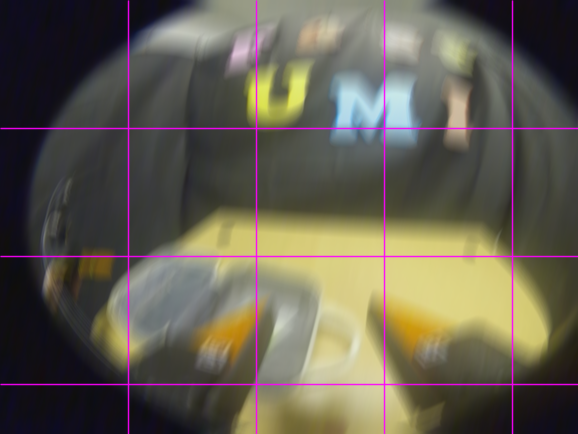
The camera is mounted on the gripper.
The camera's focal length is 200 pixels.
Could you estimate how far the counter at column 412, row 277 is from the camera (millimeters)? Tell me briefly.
Looks like 373mm.
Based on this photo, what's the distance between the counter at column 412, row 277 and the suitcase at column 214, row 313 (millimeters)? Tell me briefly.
About 451mm, straight-line.
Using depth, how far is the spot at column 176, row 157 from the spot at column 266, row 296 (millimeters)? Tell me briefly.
Approximately 1007mm.
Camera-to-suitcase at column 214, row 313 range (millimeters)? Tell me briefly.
308mm from the camera.
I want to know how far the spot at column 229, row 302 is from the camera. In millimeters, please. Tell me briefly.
347mm, roughly.
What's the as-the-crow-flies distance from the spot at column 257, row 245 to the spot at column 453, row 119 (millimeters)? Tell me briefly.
It's about 945mm.
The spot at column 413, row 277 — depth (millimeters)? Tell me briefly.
Depth: 372mm.
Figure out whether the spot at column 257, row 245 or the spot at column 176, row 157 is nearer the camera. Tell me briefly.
The spot at column 257, row 245 is closest.
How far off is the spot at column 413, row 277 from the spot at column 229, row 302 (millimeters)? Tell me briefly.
427mm
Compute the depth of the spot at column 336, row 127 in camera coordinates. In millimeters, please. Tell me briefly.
That's 690mm.
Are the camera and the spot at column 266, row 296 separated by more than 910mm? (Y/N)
N
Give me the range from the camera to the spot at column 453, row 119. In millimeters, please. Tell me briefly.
Approximately 470mm.
